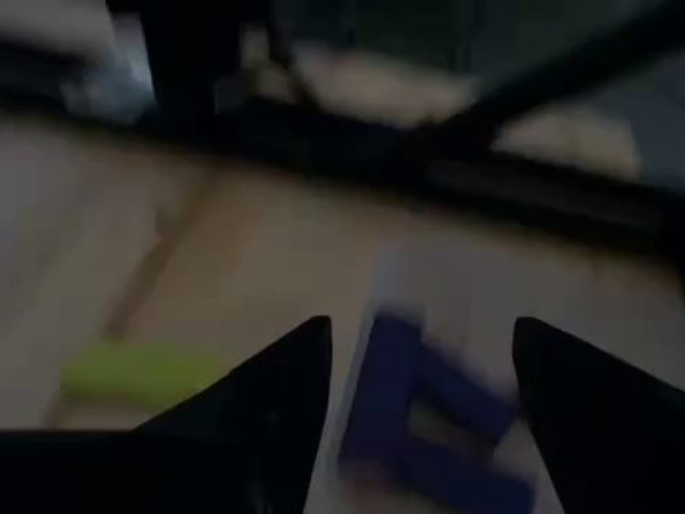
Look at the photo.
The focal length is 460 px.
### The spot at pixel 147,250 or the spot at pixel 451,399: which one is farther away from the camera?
The spot at pixel 147,250

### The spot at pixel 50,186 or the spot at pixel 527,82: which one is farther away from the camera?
The spot at pixel 50,186

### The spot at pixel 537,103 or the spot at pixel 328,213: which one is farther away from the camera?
The spot at pixel 328,213

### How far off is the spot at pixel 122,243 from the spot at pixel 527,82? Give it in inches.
~9.4 inches

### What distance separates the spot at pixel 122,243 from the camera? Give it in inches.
~10.3 inches

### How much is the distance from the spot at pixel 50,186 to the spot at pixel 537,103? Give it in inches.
~11.2 inches

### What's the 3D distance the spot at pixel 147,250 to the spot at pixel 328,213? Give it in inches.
~4.1 inches

